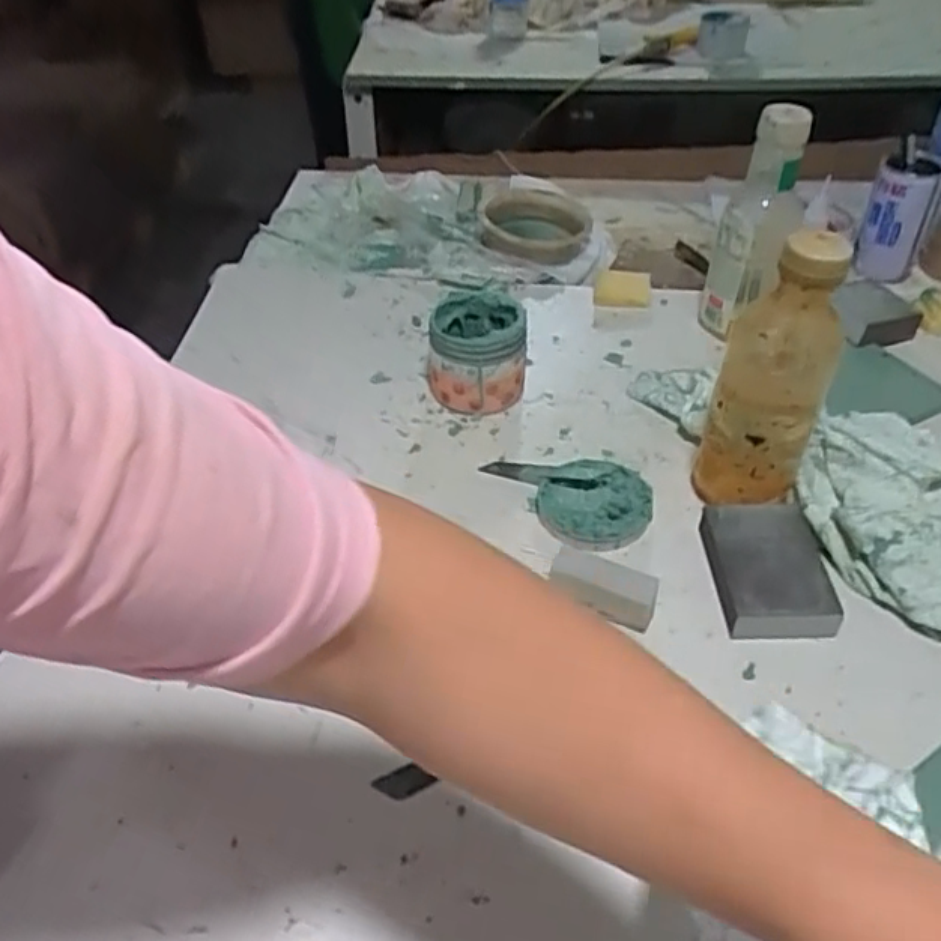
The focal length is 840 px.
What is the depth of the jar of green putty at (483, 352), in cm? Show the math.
Edges: (478, 289), (478, 415)
Physical size across the line of sight ~ 10.7 cm
Apparent size = 415 - 289 = 126 px
Distance = focal length * physical size / apparent size = 840 * 10.7 / 126 = 71.3 cm
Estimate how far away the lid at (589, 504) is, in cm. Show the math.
Edges: (534, 505), (653, 505)
Physical size across the line of sight ~ 8.8 cm
Apparent size = 653 - 534 = 119 px
Distance = focal length * physical size / apparent size = 840 * 8.8 / 119 = 62.1 cm
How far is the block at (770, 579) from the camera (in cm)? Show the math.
Edges: (703, 508), (836, 633)
Physical size across the line of sight ~ 12.4 cm
Apparent size = sqrt((836 - 703)**2 + (633 - 508)**2) = 183 px
Distance = focal length * physical size / apparent size = 840 * 12.4 / 183 = 56.9 cm
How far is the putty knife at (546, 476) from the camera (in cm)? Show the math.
Edges: (478, 468), (600, 480)
Physical size across the line of sight ~ 9.4 cm
Apparent size = sqrt((600 - 478)**2 + (480 - 468)**2) = 123 px
Distance = focal length * physical size / apparent size = 840 * 9.4 / 123 = 64.2 cm
